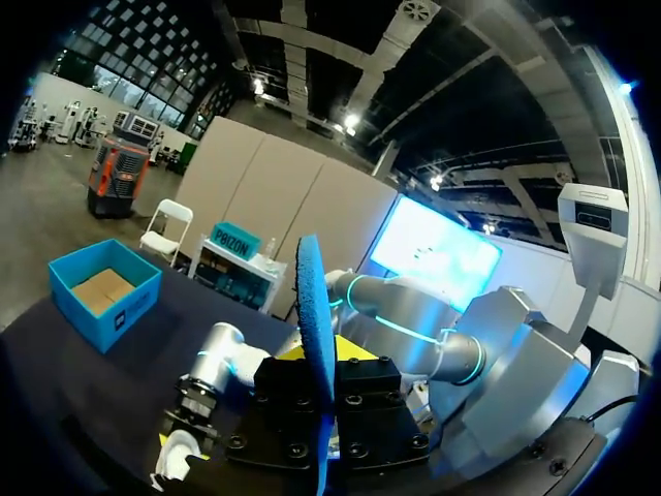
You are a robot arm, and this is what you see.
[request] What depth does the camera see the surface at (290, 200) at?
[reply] 2.16 m or so.
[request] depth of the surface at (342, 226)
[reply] 2.15 m, roughly.
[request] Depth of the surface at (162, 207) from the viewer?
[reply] Depth: 1.73 m.
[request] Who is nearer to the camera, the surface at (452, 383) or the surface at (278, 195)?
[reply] The surface at (452, 383) is nearer the lens.
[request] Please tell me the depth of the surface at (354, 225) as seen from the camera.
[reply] Maybe 2.14 m.
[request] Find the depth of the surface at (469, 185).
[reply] Estimated at 5.22 m.
